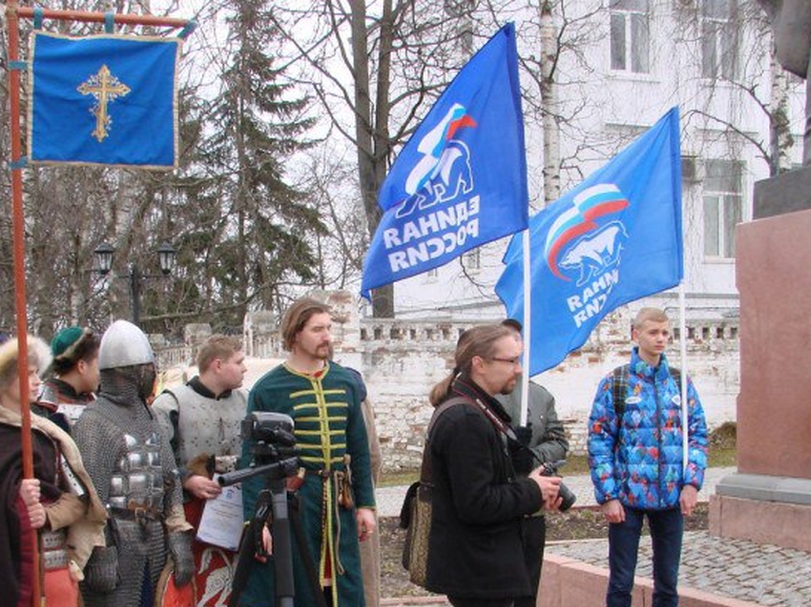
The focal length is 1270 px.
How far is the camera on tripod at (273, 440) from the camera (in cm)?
450.8
